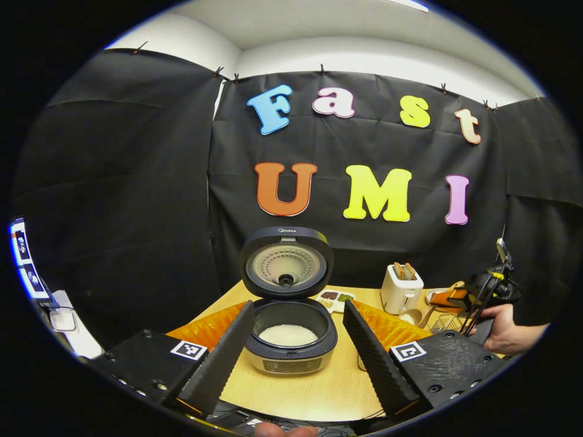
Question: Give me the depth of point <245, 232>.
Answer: 98.0 cm

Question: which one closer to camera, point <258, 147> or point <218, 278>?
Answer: point <258, 147>

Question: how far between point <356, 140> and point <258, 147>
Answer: 48.8 cm

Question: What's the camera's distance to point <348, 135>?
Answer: 83.4 cm

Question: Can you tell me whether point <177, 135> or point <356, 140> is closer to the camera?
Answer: point <177, 135>

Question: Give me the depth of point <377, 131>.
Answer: 78.8 cm

